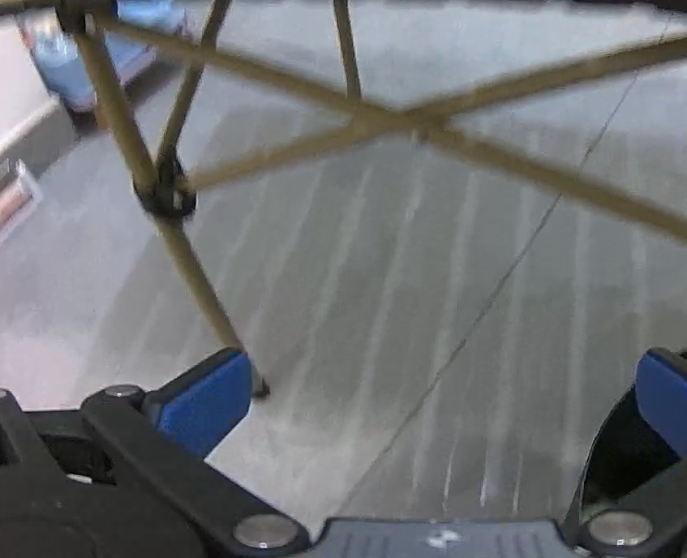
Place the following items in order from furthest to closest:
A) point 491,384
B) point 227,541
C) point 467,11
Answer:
point 467,11
point 491,384
point 227,541

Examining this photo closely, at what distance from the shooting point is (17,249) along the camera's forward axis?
898 millimetres

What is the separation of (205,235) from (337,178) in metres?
0.205

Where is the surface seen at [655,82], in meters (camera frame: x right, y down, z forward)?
(0.516, -0.324, 0.876)

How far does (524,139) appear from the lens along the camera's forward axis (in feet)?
2.773

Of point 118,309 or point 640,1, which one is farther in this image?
point 118,309

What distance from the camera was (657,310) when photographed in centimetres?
63.4

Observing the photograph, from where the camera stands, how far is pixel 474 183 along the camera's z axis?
80.6 centimetres

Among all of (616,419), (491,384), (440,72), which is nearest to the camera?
(616,419)

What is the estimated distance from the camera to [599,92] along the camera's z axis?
0.882 meters

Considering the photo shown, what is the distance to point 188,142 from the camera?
978mm

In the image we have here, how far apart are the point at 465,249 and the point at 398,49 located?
48.9 cm

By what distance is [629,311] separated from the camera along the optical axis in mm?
643

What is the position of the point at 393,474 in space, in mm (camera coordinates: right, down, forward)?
(45, 197, 590)

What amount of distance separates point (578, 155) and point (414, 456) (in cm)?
48.9

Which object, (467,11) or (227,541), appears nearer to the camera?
(227,541)

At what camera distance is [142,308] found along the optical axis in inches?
30.60

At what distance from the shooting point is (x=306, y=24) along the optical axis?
3.791ft

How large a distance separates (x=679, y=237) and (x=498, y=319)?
1.231 ft

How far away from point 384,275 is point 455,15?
638 mm

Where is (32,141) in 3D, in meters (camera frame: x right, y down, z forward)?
(-0.561, -0.222, 0.958)

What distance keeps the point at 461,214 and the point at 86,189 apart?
0.620 metres

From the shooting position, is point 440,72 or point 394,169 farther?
point 440,72
